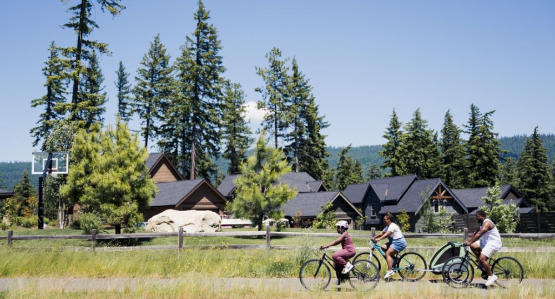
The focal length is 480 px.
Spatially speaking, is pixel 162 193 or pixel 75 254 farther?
pixel 162 193

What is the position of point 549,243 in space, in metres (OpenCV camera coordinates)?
(14.46, 5.01, 25.58)

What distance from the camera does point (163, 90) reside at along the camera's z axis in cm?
6425

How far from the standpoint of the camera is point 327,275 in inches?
547

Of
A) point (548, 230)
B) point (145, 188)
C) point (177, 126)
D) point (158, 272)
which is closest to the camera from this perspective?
point (158, 272)

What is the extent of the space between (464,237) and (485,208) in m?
25.6

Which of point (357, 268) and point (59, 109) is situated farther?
point (59, 109)

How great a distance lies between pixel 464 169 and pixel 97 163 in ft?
198

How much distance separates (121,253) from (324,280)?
797cm

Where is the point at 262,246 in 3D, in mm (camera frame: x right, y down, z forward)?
(-581, 3824, 18969)

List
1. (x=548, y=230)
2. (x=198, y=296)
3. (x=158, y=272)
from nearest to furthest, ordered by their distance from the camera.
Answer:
(x=198, y=296) → (x=158, y=272) → (x=548, y=230)

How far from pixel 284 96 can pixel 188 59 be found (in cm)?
1652

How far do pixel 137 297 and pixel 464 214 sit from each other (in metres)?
38.4

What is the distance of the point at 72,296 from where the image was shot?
10.5 meters

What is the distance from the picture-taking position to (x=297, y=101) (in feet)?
236

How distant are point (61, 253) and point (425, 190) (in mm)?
43851

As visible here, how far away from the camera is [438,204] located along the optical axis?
53.8 m

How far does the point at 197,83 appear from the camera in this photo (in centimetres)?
5775

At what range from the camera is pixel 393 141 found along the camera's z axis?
75062mm

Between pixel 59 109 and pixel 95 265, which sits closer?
pixel 95 265

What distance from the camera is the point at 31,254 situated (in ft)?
50.5

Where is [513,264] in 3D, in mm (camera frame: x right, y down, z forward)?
(6640, 3230, 13539)

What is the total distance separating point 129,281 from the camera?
1193 centimetres
